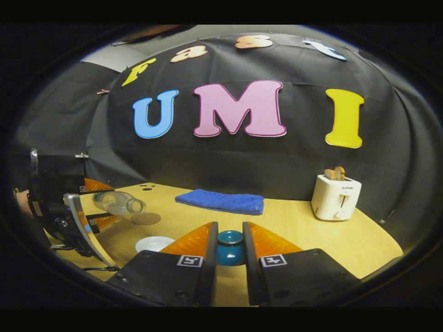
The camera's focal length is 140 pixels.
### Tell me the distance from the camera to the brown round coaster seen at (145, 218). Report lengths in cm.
36.8

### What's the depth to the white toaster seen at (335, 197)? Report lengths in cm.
28.8

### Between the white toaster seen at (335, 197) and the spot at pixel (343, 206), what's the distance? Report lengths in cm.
5.2

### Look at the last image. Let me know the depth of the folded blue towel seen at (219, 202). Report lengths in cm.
51.0

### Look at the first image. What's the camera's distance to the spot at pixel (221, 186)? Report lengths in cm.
64.8

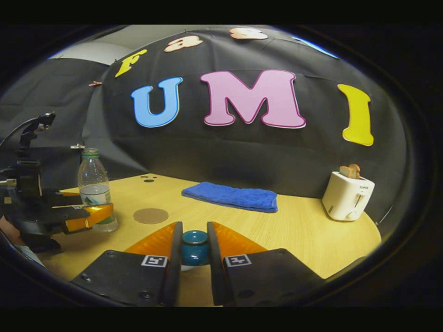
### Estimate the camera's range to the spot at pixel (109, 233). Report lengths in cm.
19.7

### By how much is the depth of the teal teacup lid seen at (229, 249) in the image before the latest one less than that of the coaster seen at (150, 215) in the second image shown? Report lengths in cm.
22.8

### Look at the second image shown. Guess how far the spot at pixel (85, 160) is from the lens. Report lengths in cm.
17.2

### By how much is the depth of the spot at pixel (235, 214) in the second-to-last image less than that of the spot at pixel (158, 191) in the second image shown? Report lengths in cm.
9.1

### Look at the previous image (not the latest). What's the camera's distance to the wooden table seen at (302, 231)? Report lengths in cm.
29.1

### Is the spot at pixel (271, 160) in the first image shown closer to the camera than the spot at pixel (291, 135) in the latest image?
Nope.

